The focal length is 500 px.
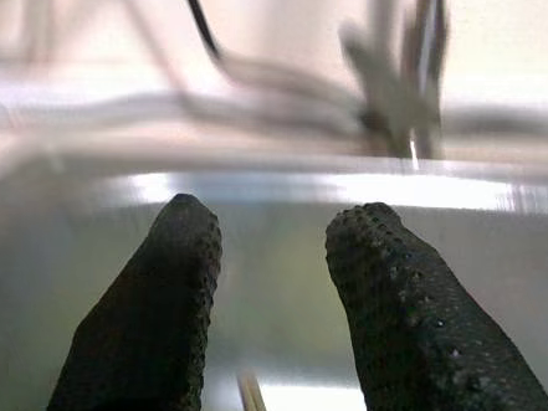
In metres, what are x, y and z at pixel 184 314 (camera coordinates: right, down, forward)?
(-0.012, 0.015, 0.068)

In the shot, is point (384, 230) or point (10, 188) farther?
point (10, 188)

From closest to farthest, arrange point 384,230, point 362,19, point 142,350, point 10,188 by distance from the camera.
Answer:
point 142,350 < point 384,230 < point 10,188 < point 362,19

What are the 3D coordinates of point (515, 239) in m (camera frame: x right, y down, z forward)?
(0.145, 0.020, 0.309)

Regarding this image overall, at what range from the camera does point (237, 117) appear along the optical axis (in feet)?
1.262

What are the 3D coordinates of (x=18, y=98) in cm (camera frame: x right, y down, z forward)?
(-21.3, -8.8, 39.8)

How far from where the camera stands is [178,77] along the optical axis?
39.4 cm

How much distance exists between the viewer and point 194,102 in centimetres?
39.0

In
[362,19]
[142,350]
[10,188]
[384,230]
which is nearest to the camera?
[142,350]

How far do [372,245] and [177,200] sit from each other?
4.1 cm

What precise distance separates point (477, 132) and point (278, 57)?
0.516ft

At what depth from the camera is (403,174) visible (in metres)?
0.313

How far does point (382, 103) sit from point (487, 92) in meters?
0.124

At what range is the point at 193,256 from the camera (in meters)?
0.081

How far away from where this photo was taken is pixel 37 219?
277mm

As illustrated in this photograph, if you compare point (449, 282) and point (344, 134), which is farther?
point (344, 134)

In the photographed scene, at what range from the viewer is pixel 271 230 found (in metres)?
0.323

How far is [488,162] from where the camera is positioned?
32.9cm

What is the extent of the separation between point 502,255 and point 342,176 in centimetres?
10.9

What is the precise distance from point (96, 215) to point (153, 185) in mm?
39

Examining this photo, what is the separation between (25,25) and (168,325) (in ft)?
1.312

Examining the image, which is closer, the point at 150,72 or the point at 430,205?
the point at 430,205

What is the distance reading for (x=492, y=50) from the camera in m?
0.364
